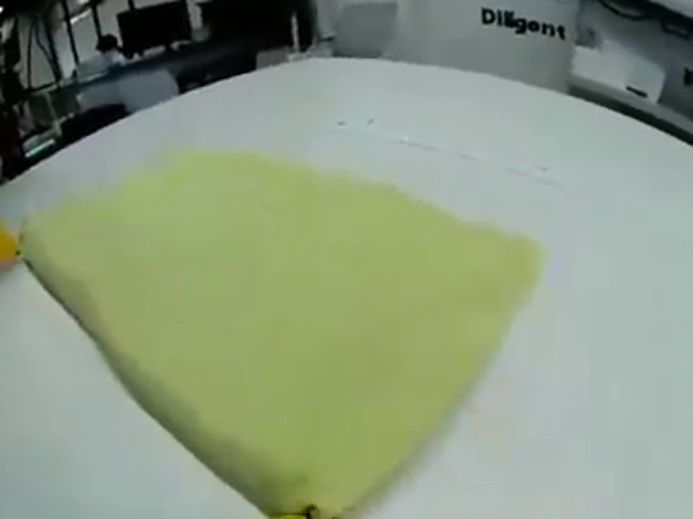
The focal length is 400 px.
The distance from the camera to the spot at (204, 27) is 311.5 centimeters.
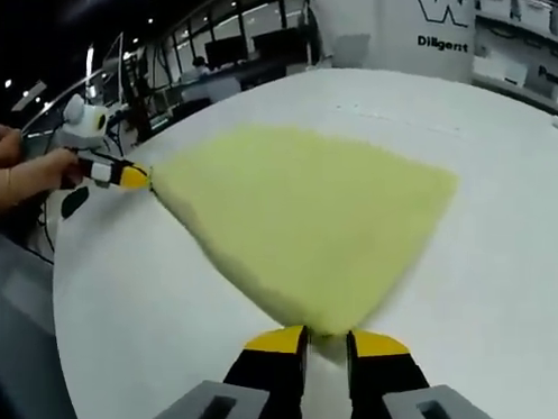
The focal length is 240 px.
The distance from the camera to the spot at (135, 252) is 22.2 centimeters.
